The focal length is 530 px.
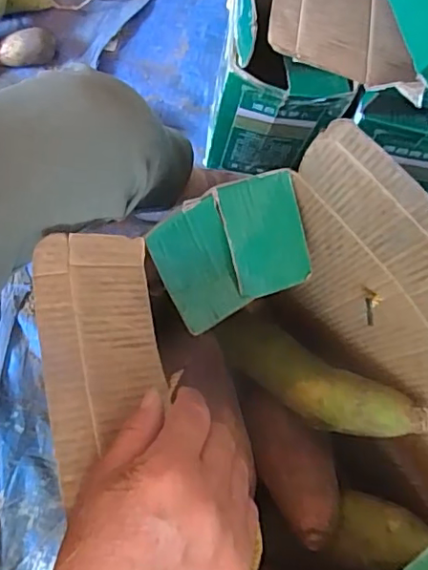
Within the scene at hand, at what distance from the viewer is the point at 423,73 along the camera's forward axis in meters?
0.388

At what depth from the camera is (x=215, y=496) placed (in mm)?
289

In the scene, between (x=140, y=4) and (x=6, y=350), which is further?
(x=140, y=4)

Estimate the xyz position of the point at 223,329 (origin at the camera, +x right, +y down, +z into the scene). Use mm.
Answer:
(4, 37, 576)

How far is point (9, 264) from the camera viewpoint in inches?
14.37

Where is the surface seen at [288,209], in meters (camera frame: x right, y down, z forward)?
(0.055, -0.065, 0.434)

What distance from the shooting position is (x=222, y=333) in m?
0.574

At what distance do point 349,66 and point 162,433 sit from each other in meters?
0.326

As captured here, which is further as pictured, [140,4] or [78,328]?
[140,4]

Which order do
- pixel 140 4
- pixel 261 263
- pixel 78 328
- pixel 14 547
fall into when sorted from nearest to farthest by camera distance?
pixel 78 328, pixel 261 263, pixel 14 547, pixel 140 4

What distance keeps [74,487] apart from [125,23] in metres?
0.746

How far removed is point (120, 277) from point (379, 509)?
304 millimetres

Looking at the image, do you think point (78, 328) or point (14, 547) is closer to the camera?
point (78, 328)

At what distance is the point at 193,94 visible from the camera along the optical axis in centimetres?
81.3

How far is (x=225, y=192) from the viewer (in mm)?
417

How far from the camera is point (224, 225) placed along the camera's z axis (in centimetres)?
42.7

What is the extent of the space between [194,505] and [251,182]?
23.1 centimetres

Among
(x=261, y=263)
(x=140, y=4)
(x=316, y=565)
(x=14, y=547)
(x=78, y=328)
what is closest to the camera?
(x=78, y=328)

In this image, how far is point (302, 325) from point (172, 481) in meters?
0.317

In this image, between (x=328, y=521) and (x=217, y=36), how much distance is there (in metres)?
0.682

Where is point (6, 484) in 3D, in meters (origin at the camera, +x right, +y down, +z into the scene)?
(-0.256, 0.229, 0.684)

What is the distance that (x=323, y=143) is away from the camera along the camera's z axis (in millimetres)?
374

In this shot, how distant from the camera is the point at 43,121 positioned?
0.292 metres
